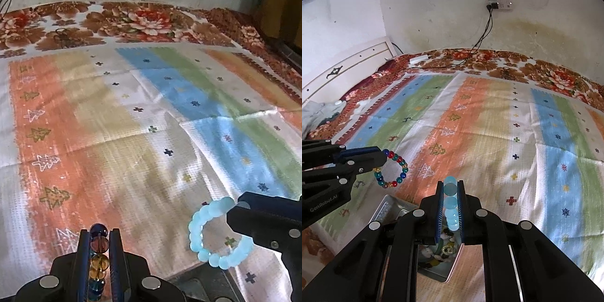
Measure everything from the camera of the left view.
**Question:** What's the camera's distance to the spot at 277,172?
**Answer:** 41.8 cm.

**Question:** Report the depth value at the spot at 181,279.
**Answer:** 19.4 cm.

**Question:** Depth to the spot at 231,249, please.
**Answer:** 27.5 cm.

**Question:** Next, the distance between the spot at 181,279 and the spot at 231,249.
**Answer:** 11.1 cm.

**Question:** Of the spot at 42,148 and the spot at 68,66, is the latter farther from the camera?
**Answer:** Yes.

